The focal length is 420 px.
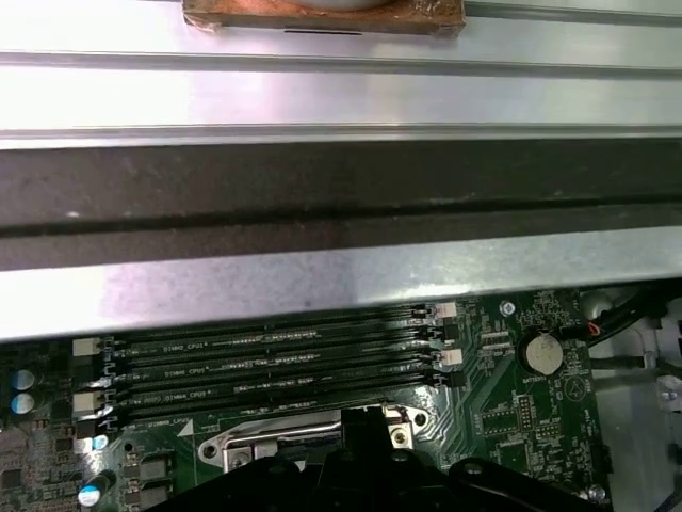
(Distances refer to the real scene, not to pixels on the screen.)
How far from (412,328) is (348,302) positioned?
15.8cm

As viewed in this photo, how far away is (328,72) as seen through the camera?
23.4 centimetres

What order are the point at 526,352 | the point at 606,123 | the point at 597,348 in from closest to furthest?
the point at 526,352
the point at 597,348
the point at 606,123

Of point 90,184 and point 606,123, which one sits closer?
point 90,184

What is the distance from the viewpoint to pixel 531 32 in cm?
26.1

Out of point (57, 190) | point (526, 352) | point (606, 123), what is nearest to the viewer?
point (57, 190)

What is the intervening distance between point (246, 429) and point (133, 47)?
0.196 meters

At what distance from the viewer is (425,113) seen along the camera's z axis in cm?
24.2

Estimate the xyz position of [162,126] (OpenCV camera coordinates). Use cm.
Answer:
(-8.9, -6.8, 21.3)

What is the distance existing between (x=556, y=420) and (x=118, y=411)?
20.2 centimetres

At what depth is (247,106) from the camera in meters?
0.223

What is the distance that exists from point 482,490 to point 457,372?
0.090 metres

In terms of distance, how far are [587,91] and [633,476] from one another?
0.226 metres

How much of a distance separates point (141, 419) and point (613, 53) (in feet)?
1.116

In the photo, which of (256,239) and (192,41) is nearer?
(256,239)

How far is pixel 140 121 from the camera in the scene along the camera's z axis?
0.212 metres

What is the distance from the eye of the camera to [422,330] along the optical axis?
0.644 ft

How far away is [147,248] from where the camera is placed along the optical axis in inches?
1.67

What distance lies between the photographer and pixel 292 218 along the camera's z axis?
45 millimetres

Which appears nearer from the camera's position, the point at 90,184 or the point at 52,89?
the point at 90,184

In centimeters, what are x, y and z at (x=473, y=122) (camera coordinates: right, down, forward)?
(7.9, -8.1, 24.6)

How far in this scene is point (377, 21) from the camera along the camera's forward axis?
235 mm

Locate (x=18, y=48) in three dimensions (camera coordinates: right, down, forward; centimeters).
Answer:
(-15.7, -10.4, 20.5)
